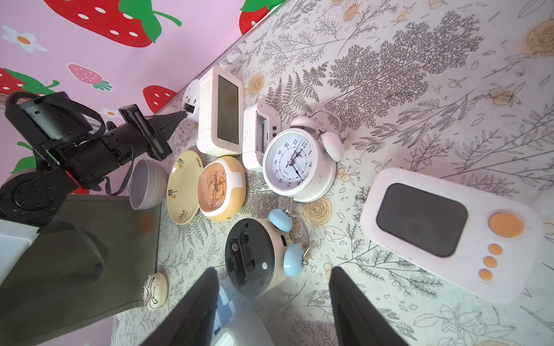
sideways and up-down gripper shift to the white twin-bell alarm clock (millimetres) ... 34 right, 5 up
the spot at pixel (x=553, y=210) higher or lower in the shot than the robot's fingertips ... higher
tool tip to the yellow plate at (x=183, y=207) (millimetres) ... 403
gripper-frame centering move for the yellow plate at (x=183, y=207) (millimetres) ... 208 left, 179 down
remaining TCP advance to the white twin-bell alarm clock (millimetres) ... 148
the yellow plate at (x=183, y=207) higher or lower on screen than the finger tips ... higher
